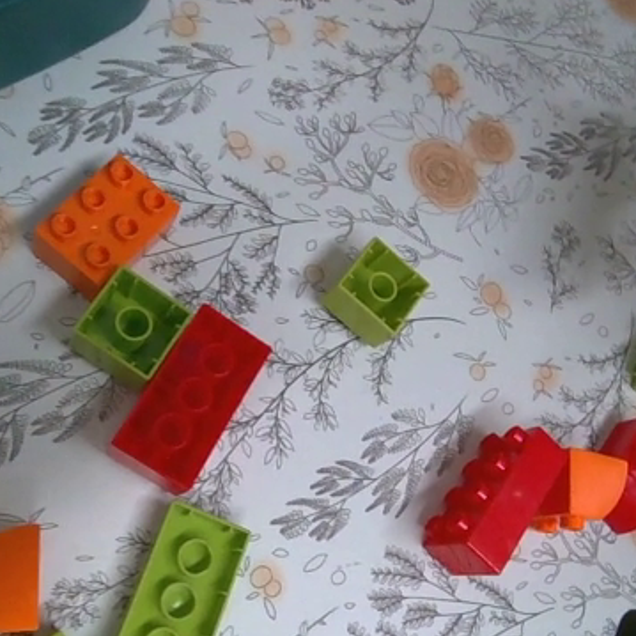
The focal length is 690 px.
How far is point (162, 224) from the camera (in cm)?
26.5
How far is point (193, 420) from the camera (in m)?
0.247
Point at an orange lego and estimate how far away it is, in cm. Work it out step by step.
Pixel: (112, 218)
Endpoints: (55, 270), (152, 181)
Apparent span = √((152 - 55)² + (270 - 181)²) = 132 px
Actual span ≈ 5.1 cm
Depth = focal length · actual span / apparent span = 690 · 5.1 / 132 = 26.7 cm
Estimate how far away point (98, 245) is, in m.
0.249
